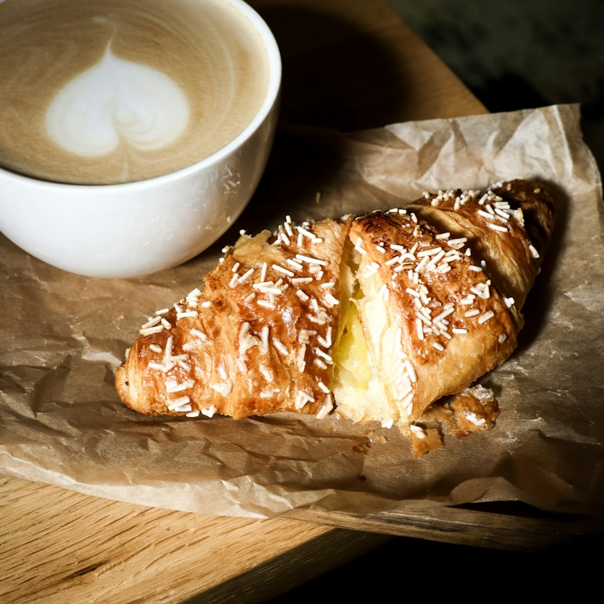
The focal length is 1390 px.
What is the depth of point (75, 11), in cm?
43.8
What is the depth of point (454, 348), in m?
0.401
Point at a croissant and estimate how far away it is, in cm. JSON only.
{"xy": [349, 310], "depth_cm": 42.7}
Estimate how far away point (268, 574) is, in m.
0.389
